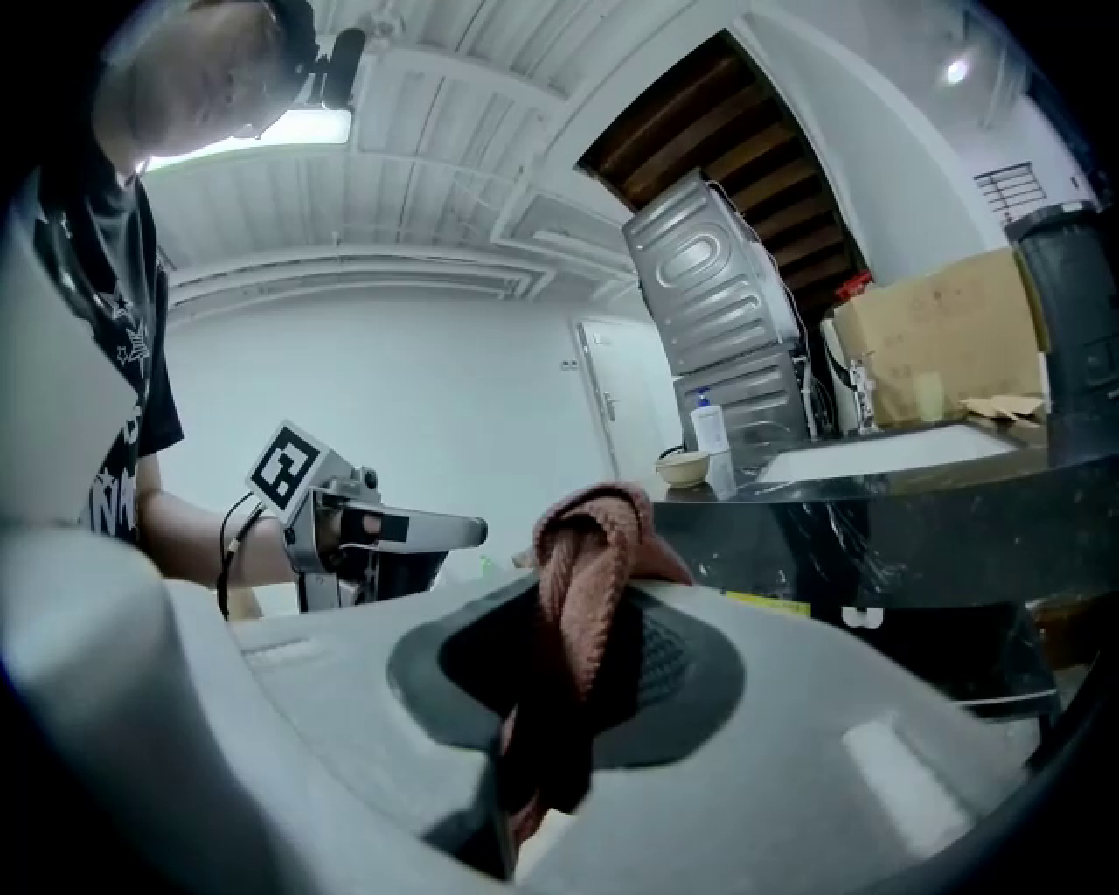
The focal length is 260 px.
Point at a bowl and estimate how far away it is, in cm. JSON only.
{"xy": [684, 467], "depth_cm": 45.4}
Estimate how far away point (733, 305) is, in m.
0.853
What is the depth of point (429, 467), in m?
1.866
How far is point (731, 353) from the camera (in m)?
0.905
